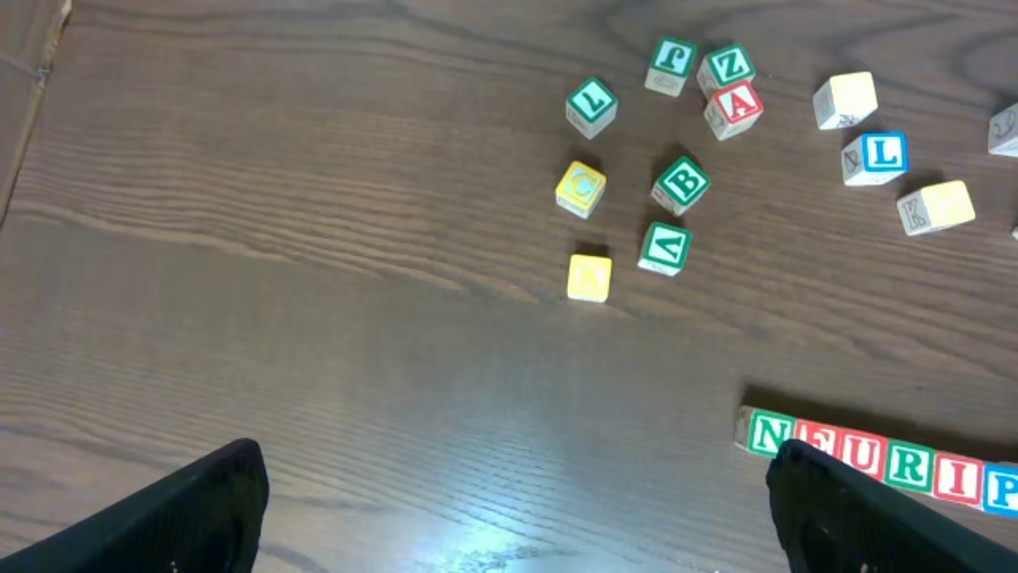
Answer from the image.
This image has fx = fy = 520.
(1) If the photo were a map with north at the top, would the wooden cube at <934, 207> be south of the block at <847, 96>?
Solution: yes
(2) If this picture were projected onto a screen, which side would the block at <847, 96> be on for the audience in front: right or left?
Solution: right
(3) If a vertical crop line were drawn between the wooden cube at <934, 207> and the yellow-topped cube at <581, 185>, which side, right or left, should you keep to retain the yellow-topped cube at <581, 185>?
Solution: left
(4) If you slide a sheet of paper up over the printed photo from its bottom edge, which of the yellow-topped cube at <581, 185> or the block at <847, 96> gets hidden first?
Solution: the yellow-topped cube
